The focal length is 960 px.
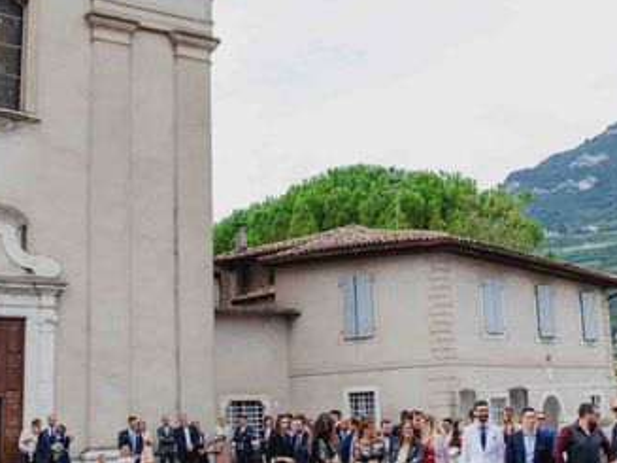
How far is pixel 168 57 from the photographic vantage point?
2202cm

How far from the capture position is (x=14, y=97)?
20026mm

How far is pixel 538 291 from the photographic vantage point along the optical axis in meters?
27.4

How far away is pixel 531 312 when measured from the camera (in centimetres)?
2698

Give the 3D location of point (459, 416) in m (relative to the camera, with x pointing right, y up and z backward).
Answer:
(3.58, -4.39, -23.07)

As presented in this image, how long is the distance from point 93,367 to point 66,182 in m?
3.89

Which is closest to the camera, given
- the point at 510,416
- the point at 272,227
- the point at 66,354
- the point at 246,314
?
the point at 510,416

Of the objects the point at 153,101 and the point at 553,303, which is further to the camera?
the point at 553,303

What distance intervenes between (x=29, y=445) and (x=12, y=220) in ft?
14.9

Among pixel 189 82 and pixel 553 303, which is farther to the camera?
pixel 553 303

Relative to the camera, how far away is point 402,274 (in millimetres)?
24144

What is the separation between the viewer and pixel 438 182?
44.1m

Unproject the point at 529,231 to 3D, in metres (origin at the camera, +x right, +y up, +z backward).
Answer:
(9.99, 0.00, -44.07)

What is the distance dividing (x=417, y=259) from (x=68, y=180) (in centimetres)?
881

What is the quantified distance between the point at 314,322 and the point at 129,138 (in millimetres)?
7170

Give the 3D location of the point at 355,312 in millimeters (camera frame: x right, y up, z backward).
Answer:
(1190, -2056, -24519)

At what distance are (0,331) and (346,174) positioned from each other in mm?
29808

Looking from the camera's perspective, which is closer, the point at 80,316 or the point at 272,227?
the point at 80,316

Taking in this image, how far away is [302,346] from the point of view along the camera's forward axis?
25.0m

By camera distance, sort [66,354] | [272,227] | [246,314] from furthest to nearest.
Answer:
[272,227], [246,314], [66,354]

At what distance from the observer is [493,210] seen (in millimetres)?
43033

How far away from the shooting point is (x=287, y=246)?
27.5m

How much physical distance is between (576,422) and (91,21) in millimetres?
14109
